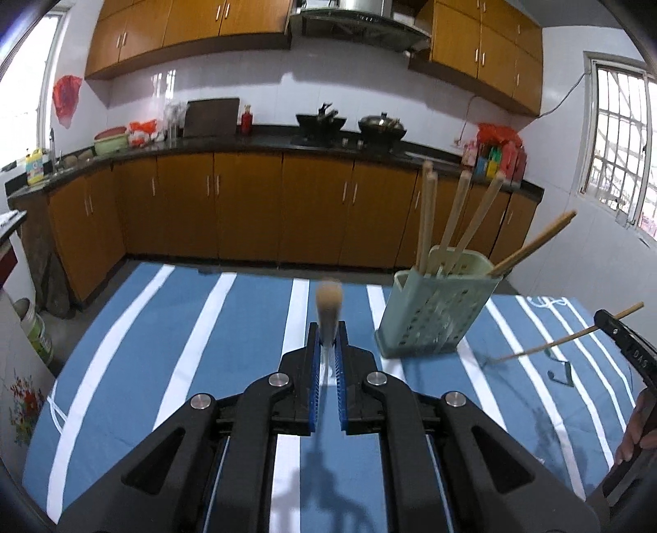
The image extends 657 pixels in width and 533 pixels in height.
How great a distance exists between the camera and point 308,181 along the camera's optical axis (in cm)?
129.8

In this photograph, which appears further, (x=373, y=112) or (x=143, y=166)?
(x=373, y=112)

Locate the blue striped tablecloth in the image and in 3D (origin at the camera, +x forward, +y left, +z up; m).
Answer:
(173, 349), at (0.276, 0.203, -0.109)

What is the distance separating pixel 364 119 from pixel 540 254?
5.415 ft

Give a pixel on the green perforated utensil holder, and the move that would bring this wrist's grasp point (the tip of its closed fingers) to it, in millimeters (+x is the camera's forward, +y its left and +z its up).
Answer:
(431, 316), offset (154, -126, -25)

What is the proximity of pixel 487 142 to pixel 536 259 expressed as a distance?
1035 mm

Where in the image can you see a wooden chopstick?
[329,306]

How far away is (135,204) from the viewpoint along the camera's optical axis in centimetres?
121.7

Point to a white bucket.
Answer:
(35, 328)

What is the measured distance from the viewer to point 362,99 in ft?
5.041

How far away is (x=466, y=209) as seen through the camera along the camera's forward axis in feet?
4.789

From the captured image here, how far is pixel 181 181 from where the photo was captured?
3.928 feet

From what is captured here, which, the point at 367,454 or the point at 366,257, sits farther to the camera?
the point at 366,257

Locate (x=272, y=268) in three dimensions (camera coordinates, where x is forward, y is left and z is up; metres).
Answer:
(1.568, 0.349, -0.015)

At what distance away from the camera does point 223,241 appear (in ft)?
4.717

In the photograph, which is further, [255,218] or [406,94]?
[406,94]

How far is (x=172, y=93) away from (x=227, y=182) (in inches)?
42.52

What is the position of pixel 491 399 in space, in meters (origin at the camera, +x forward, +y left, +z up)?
(0.262, -0.227, -0.185)

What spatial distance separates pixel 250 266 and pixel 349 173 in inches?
32.65

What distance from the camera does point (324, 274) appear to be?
5.216 feet

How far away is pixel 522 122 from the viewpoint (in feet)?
4.803
